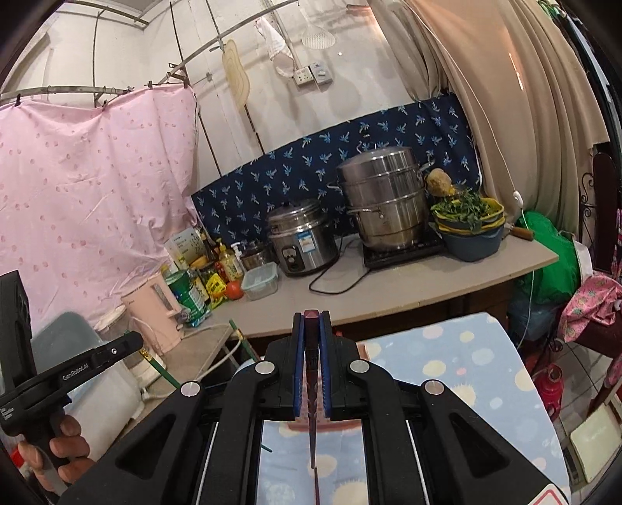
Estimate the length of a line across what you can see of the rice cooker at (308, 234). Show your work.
Actual span: about 23.3 cm
Edges: (274, 248), (330, 226)
Span in pixels = sqrt((330 - 274)^2 + (248 - 226)^2) = 60 px
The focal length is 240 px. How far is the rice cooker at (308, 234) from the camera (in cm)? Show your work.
Depth = focal length * actual span / span in pixels = 240 * 23.3 / 60 = 93.2 cm
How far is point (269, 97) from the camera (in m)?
1.02
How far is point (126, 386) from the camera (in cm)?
38.9
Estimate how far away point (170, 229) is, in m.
1.06
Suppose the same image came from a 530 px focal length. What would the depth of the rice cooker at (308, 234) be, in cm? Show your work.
Depth = focal length * actual span / span in pixels = 530 * 23.3 / 60 = 205.8 cm
